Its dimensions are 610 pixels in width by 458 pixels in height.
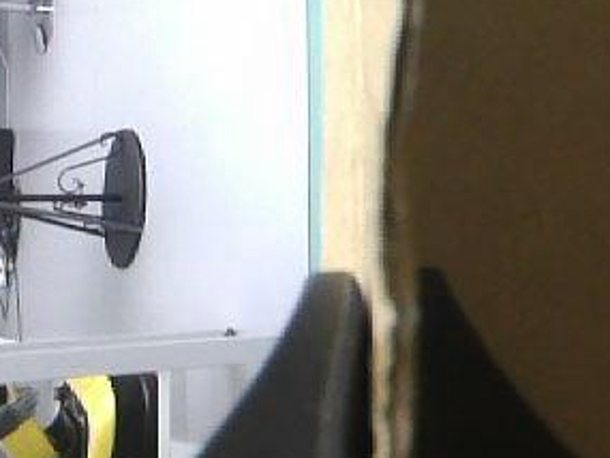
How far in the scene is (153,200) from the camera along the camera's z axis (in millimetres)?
3052

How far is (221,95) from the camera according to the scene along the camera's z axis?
8.589 feet

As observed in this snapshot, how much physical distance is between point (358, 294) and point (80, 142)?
3618 millimetres

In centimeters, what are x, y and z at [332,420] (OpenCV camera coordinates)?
(0.2, 1.5, 8.8)

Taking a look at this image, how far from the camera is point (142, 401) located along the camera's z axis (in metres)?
2.887

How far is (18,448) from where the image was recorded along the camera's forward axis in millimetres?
3062

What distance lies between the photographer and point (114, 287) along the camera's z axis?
131.01 inches

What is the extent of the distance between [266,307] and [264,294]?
0.097ft

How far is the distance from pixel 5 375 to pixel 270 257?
0.839 metres

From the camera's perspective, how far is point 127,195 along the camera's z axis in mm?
3205

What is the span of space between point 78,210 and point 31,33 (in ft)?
3.721

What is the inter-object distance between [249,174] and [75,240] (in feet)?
4.569

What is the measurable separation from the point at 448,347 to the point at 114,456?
114.15 inches

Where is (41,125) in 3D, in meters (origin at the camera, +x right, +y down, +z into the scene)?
(-1.001, -0.400, 4.100)

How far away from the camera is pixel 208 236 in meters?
2.682

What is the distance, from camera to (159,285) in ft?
9.814

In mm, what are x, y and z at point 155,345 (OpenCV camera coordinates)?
(-238, 183, 1770)

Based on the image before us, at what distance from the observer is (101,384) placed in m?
2.910
